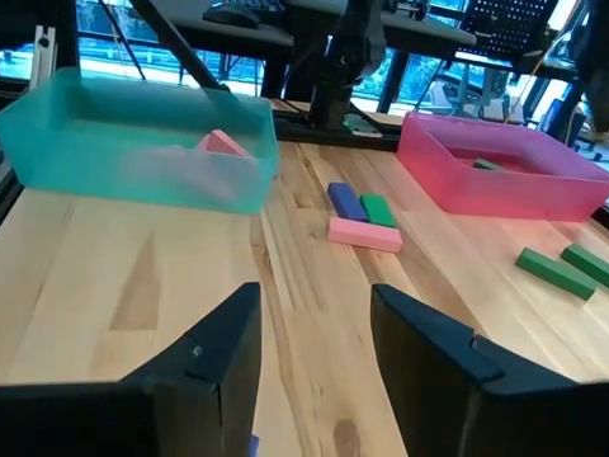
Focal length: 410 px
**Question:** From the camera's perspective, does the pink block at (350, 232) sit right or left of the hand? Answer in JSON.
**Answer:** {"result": "right"}

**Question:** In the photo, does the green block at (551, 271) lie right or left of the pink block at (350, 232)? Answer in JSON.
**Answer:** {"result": "right"}

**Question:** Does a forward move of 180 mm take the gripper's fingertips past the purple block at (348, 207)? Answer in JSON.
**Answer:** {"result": false}

